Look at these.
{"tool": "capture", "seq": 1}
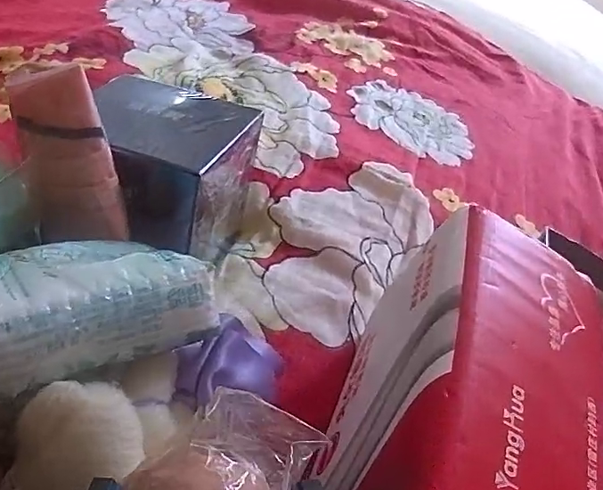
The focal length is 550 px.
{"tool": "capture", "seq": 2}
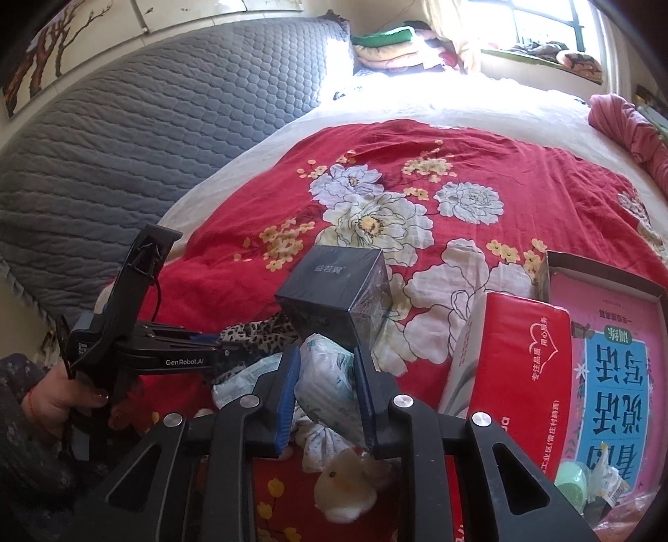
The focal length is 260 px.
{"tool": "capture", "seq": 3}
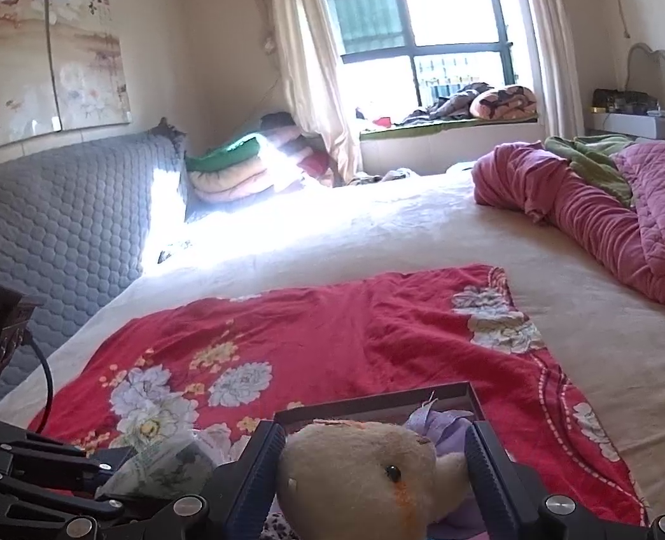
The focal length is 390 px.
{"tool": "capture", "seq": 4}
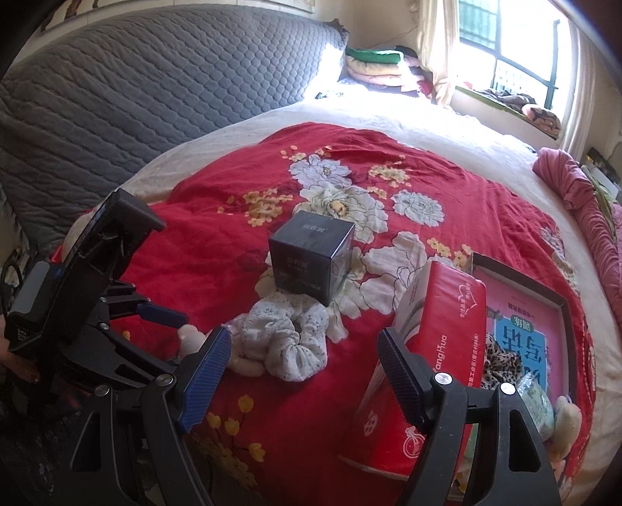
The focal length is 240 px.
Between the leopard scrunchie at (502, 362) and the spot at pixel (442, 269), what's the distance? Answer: They're about 5.4 in apart.
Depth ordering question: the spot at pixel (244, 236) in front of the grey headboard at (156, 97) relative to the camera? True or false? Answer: True.
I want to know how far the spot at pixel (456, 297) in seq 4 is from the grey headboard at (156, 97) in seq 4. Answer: Roughly 32.7 in in a straight line.
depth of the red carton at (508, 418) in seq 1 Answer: Estimated at 5.1 in.
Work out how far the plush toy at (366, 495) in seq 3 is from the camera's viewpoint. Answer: The camera is 3.5 in from the plush toy at (366, 495) in seq 3.
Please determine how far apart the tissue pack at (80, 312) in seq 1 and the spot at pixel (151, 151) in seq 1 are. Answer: About 3.4 in.
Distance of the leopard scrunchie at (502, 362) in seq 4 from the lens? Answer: Around 7.1 in.
